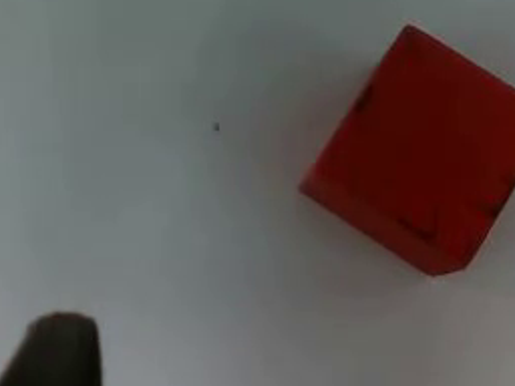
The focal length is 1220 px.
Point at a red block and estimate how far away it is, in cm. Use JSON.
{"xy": [431, 149], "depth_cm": 33.6}
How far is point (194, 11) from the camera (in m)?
0.404
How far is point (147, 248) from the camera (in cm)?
38.7
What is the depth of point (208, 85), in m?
0.399
